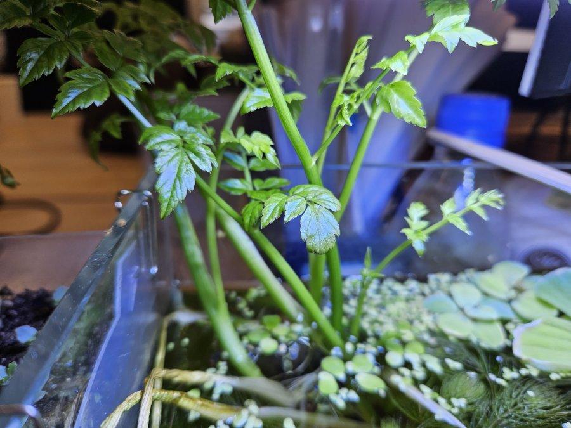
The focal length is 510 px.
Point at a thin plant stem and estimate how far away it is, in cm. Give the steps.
Pixel: (276, 260)
Edges: (131, 104), (341, 344)
Span in pixels = √((341 - 131)² + (344 - 104)²) = 319 px
Real span ≈ 13.1 cm
Depth = focal length · real span / span in pixels = 510 · 13.1 / 319 = 20.9 cm
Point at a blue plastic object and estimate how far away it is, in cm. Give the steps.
Pixel: (475, 116)
Edges: (438, 110), (507, 123)
Span in pixels = √((507 - 438)² + (123 - 110)²) = 70 px
Real span ≈ 3.9 cm
Depth = focal length · real span / span in pixels = 510 · 3.9 / 70 = 28.4 cm
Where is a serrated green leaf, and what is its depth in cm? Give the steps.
Pixel: (173, 178)
Edges: (167, 215), (176, 147)
Span in pixels = √((176 - 167)² + (215 - 147)²) = 69 px
Real span ≈ 2.2 cm
Depth = focal length · real span / span in pixels = 510 · 2.2 / 69 = 16.3 cm
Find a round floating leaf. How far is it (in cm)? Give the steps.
Pixel: (531, 307)
Edges: (512, 301), (556, 313)
Span in pixels = √((556 - 512)² + (313 - 301)²) = 46 px
Real span ≈ 2.2 cm
Depth = focal length · real span / span in pixels = 510 · 2.2 / 46 = 24.4 cm
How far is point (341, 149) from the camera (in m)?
0.311
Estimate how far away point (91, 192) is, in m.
0.364
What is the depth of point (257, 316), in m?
0.249
